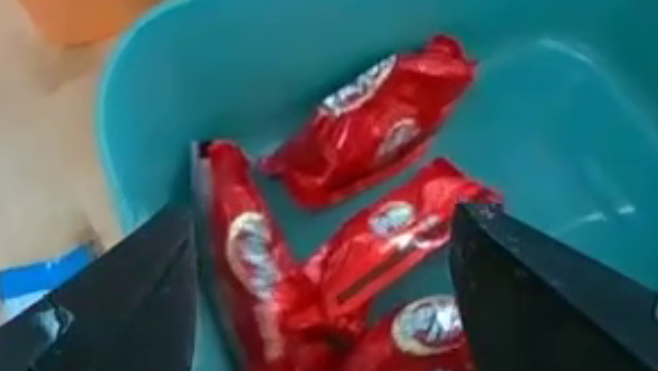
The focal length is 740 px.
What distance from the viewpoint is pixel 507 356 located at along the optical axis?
3.73 inches

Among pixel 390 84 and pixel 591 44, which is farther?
pixel 591 44

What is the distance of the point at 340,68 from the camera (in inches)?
10.35

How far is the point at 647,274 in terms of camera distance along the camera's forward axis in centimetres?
25.8

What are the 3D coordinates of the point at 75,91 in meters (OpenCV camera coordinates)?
(-0.101, -0.037, 0.285)

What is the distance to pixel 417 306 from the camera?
0.754 feet

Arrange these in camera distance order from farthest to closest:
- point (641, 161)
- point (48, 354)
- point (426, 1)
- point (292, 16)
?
point (641, 161) > point (426, 1) > point (292, 16) > point (48, 354)

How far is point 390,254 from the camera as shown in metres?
0.231

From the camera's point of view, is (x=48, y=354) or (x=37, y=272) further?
(x=37, y=272)

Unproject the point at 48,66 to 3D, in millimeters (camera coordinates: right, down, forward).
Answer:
(-114, -48, 290)

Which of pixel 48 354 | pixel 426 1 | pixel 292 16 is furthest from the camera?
pixel 426 1

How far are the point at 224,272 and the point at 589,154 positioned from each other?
0.141m

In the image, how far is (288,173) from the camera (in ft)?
0.835

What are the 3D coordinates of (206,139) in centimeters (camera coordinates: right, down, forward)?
(-4.3, -1.6, 25.4)

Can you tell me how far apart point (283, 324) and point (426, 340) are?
4.2cm

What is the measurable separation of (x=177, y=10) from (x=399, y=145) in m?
0.098

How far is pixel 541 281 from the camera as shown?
85 millimetres

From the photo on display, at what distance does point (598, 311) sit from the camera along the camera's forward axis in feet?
0.254

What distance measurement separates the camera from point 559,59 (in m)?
0.294

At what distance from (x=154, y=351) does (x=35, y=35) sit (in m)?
0.256

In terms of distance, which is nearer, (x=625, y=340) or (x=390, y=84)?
(x=625, y=340)

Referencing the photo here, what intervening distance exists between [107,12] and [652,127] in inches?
8.31
